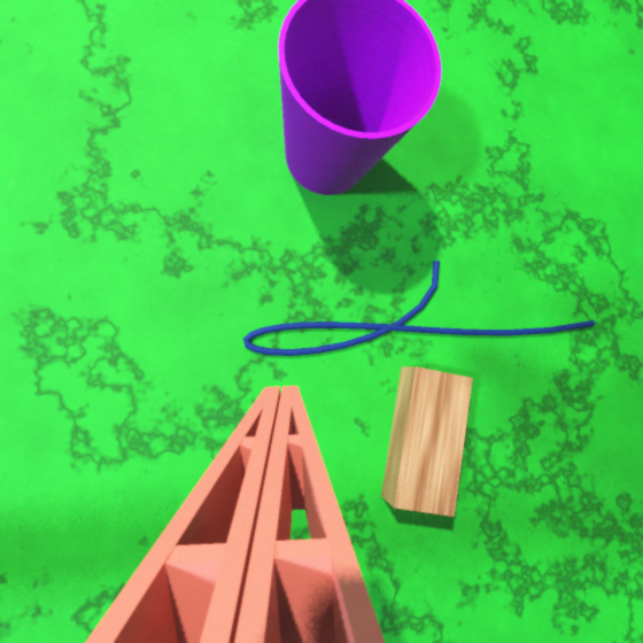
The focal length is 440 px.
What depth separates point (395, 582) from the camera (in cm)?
30.6

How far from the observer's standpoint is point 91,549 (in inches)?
10.84

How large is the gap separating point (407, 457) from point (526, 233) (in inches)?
8.10

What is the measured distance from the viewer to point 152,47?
1.044 feet

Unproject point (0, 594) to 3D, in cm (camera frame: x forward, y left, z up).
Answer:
(26.4, 19.4, -16.5)

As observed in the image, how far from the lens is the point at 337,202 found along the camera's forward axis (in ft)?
1.08

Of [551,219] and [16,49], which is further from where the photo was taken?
[551,219]

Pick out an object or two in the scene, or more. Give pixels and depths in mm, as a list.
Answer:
- cup (351, 86): 298 mm
- block (426, 441): 292 mm

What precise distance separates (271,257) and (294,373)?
3.35 inches

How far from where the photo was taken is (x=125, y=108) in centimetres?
31.0

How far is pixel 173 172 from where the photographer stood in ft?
1.02

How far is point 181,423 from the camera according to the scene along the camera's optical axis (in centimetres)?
29.3

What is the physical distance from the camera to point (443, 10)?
1.197 ft

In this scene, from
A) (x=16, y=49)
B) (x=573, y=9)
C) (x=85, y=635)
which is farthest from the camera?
(x=573, y=9)

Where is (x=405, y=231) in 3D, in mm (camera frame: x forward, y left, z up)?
(337, -65, 69)

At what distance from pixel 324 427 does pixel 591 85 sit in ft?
1.23

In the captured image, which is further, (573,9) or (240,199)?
(573,9)

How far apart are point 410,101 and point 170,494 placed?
290 millimetres
